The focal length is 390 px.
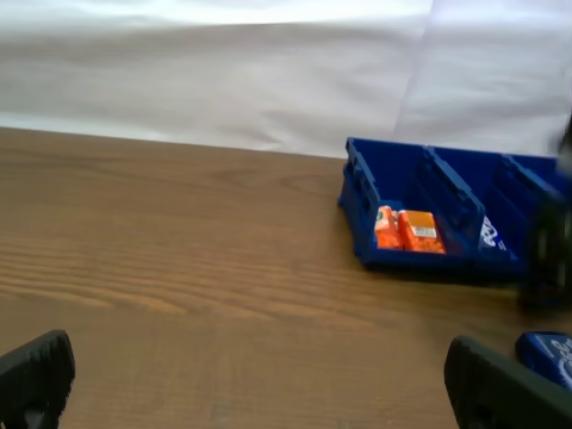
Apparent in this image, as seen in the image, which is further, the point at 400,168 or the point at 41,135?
the point at 41,135

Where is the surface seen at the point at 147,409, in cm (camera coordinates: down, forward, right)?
(12.4, 23.7, -8.8)

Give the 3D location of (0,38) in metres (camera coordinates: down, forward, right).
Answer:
(-0.240, 0.489, -0.388)

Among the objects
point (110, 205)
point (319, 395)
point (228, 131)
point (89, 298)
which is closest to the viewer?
point (319, 395)

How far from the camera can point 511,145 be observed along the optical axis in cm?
61.4

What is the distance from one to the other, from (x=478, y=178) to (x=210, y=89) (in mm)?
374

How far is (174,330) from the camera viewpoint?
11.49 inches

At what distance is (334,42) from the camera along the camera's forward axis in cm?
51.7

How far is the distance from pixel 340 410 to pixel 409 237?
191 mm

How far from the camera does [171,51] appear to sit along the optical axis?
0.51 meters

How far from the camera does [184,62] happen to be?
20.44 inches

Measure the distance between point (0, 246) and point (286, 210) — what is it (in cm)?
29.8

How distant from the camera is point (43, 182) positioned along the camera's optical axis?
17.27 inches

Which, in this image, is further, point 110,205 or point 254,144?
point 254,144

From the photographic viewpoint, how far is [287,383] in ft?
0.89

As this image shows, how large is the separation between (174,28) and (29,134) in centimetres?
27.3

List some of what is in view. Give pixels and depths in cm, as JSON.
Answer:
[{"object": "bar", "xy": [570, 362], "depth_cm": 29.6}, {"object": "tray", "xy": [361, 221], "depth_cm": 39.6}]

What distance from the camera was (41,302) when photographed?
292 mm
